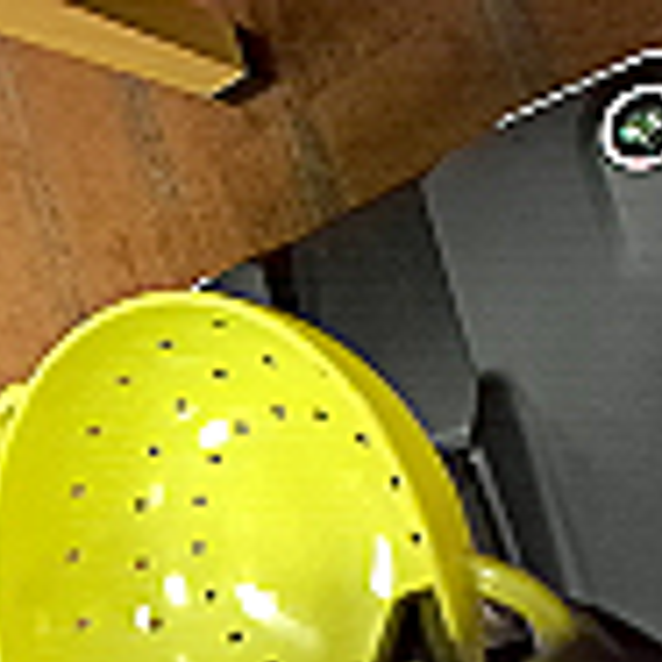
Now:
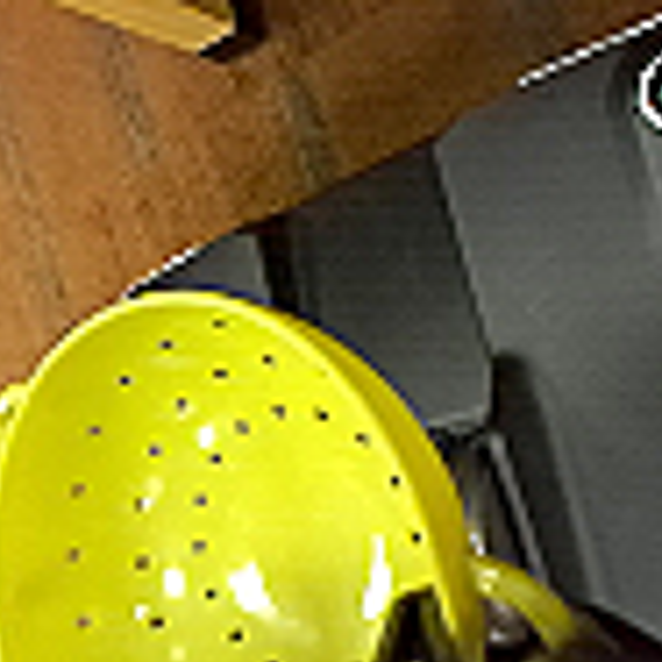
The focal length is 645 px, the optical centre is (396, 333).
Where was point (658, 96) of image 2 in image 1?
[619, 134]
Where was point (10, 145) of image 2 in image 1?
[38, 185]
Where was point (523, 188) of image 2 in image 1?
[501, 220]
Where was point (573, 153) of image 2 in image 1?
[545, 187]
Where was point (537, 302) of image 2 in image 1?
[516, 325]
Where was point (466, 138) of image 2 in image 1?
[449, 175]
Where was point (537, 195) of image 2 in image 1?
[514, 227]
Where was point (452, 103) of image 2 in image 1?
[448, 138]
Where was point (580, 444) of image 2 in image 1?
[557, 458]
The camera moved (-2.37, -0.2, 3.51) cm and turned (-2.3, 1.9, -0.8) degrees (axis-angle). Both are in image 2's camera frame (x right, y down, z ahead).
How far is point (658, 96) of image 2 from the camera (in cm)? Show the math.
Same point in image 1: (619, 134)
Lens distortion: small
Without the rotation = (619, 134) rotated by (2.3, -1.9, 0.8) degrees = (601, 111)
Disparity in x = 601 - 658 = -57 px
Pixels from centre = 601 - 396 = 205 px
Depth = (focal length * move right - pixels from centre * move ahead) / disparity = (645 * (-2.37) - 205 * 3.51) / (-57) = (-1528.65 - 719.55) / (-57) = -2248.2 / (-57) = 39.4 cm
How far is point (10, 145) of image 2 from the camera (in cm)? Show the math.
Same point in image 1: (38, 185)
Lens distortion: small
Without the rotation = (38, 185) rotated by (2.3, -1.9, 0.8) degrees = (8, 149)
Disparity in y = 149 - 145 = 4 px, too small to triangulate
Depth ≈ 116.8 cm
